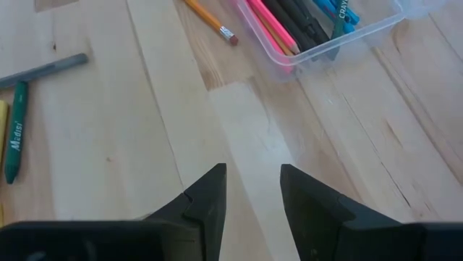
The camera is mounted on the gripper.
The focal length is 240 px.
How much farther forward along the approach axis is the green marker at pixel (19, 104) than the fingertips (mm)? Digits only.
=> 97
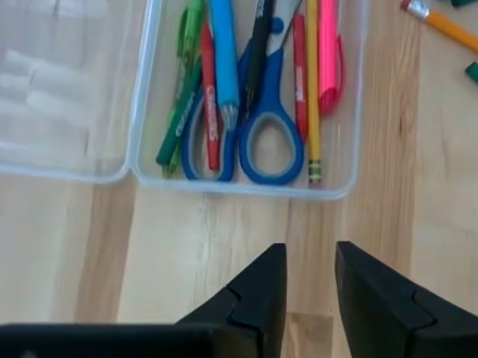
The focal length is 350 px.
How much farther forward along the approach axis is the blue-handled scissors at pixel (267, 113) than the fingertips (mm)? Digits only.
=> 125
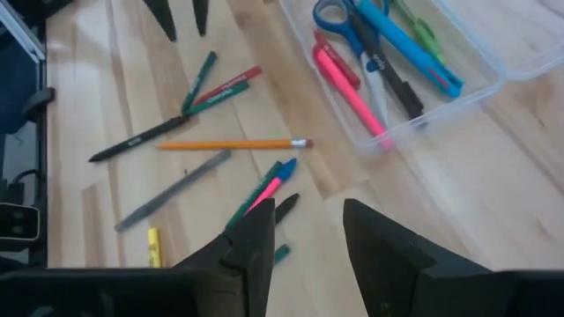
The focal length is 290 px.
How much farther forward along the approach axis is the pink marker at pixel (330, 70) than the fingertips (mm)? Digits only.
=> 204
